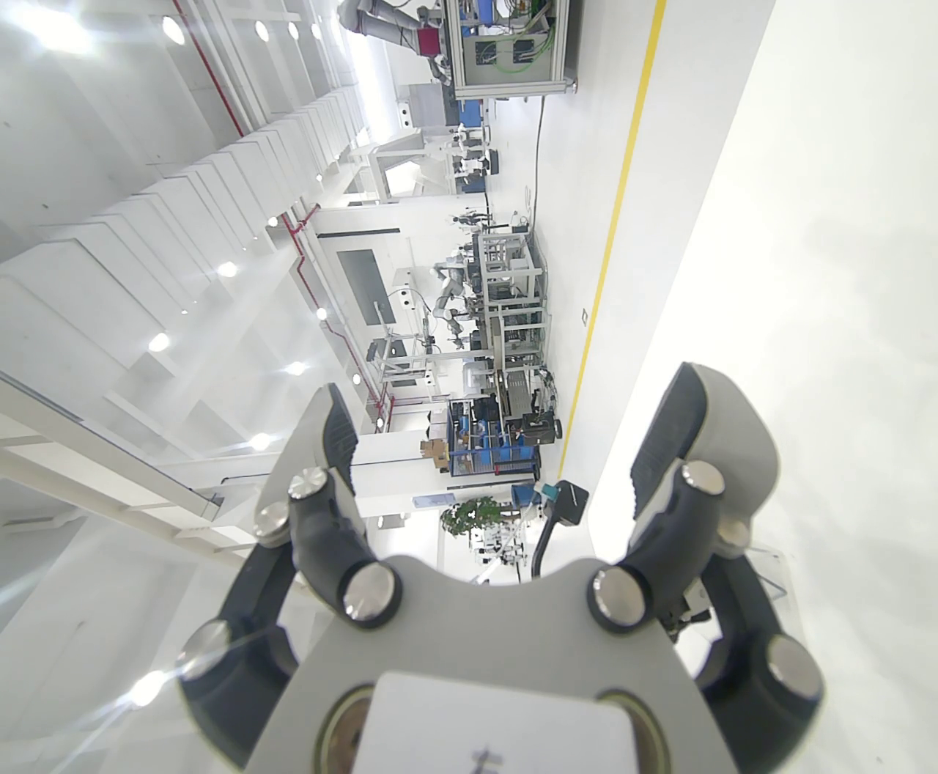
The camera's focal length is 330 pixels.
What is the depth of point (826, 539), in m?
0.226
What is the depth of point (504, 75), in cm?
243.2
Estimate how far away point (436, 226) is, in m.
5.976
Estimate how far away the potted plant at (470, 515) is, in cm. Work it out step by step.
Real size ≈ 113.4 cm
Edge pixels: (442, 524), (500, 506)
Size in the image = √((500 − 442)² + (524 − 506)²) = 61 px
Depth = focal length × real size ÷ size in the image = 330 × 113.4 ÷ 61 = 613.5 cm
